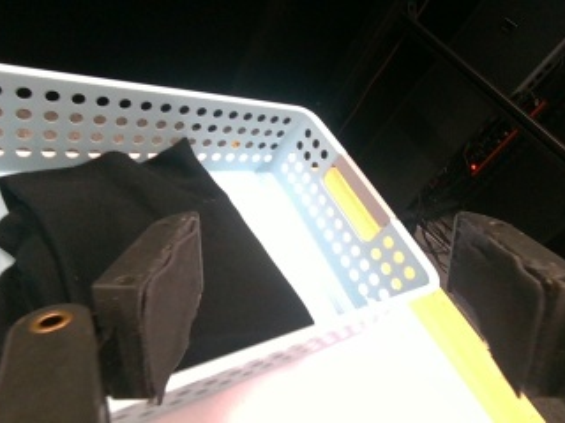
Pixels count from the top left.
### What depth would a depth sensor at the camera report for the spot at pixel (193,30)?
Around 101.3 cm.

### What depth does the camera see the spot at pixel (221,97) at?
Approximately 31.9 cm.

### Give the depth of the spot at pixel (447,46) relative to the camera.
Approximately 106.7 cm.

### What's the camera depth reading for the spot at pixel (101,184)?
Around 28.2 cm.

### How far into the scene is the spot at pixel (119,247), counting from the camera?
It's roughly 24.5 cm from the lens.

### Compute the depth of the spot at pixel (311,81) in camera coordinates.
Around 133.3 cm.

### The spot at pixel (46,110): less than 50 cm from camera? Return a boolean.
true

